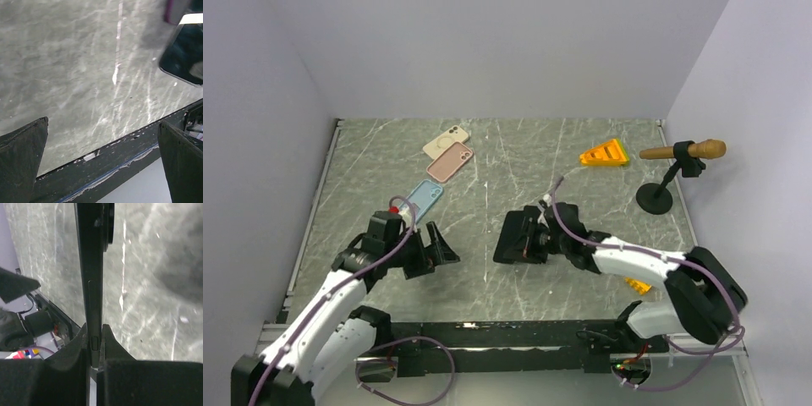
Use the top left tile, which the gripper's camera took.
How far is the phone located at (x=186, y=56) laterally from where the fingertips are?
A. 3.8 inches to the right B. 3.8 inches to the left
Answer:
A
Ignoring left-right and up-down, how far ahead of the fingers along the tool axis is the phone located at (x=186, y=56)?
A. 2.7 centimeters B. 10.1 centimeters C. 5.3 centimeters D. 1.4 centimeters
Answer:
B
